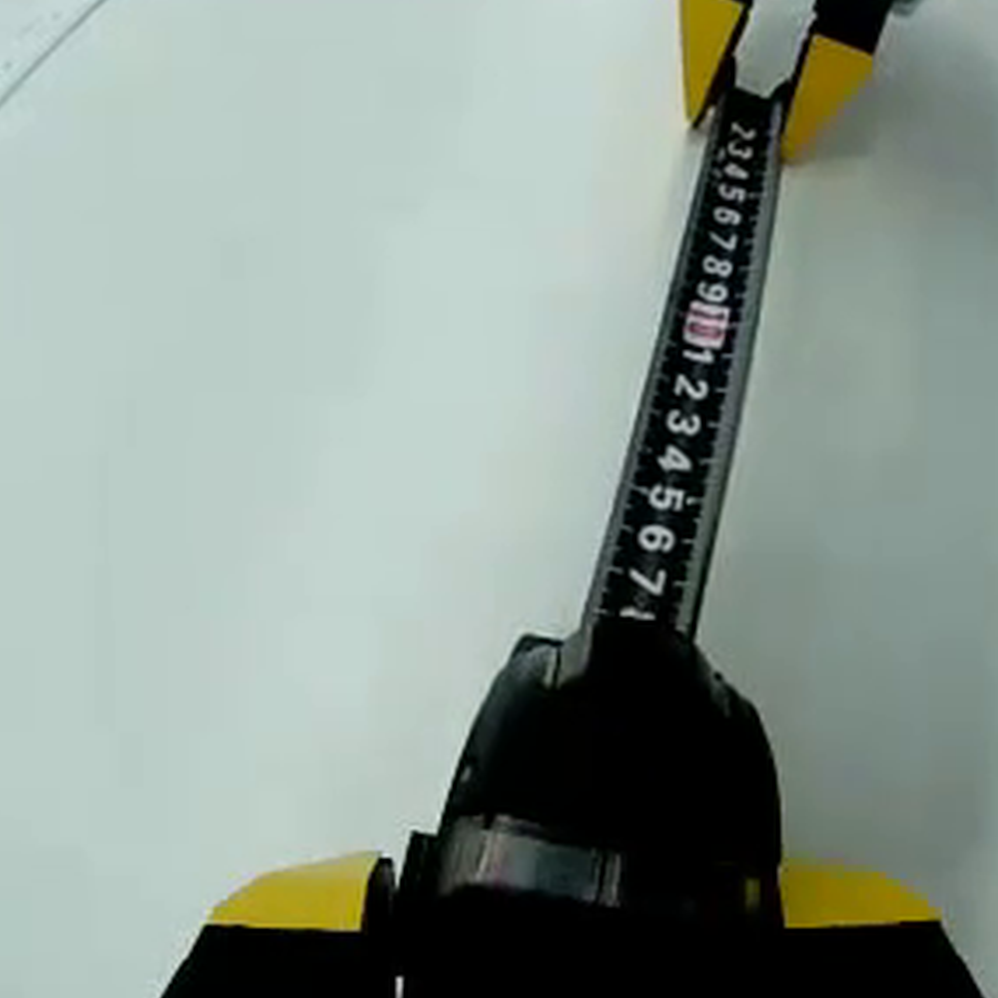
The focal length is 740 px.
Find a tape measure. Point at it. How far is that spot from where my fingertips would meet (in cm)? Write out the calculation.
Where the fingertips would meet: at (622, 847), depth ≈ 11.6 cm
Tape measure: at (653, 572), depth ≈ 17.0 cm
Forward = object depth - fingertip depth = 17.0 - 11.6 = 5.4 cm
Right of the fingertips ≈ 0.8 cm
Down from the fingertips ≈ -4.2 cm
Total distance = sqrt(forward^2 + right^2 + down^2) = sqrt(5.4^2 + 0.8^2 + (-4.2)^2) = 6.9 cm
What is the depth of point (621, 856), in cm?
7.7
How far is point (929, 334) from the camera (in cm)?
21.2
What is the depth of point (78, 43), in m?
0.245
